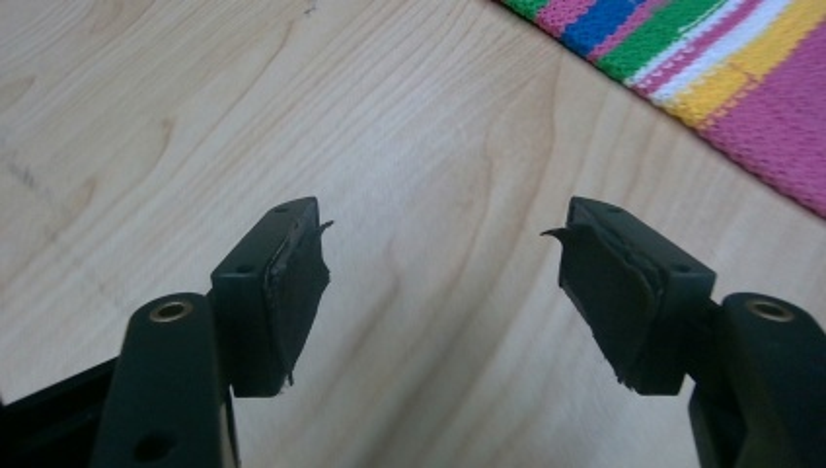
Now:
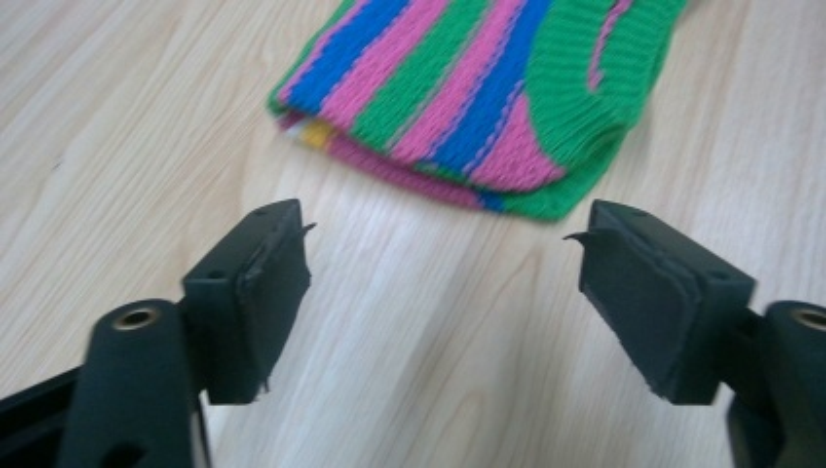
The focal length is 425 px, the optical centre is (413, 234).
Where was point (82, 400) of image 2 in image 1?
on the gripper
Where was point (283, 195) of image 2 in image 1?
[603, 133]
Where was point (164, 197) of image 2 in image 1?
[454, 89]
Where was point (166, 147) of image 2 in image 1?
[451, 34]
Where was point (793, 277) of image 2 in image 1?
out of view
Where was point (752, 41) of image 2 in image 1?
out of view
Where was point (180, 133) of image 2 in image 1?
[468, 25]
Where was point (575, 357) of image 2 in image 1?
out of view
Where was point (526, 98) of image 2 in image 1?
out of view
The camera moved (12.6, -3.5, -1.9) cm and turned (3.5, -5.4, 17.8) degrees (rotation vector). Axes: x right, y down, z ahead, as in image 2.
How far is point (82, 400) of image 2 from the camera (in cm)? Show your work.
In image 1: it moves with the camera, so can't triangulate
Estimated depth ≈ 5.4 cm
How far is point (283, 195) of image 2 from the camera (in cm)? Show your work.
In image 1: (603, 133)
Lens distortion: small
Corrected for the turn = (603, 133) rotated by (-3.5, 5.4, -17.8) degrees = (611, 95)
Disparity in x = 611 - 283 = 328 px
Pixels from centre = 611 - 413 = 198 px
Depth = (focal length × move right - pixels from centre × move ahead) / disparity = (425 × 12.6 - 198 × (-1.9)) / 328 = (5355 - (-376.2)) / 328 = 5731.2 / 328 = 17.5 cm
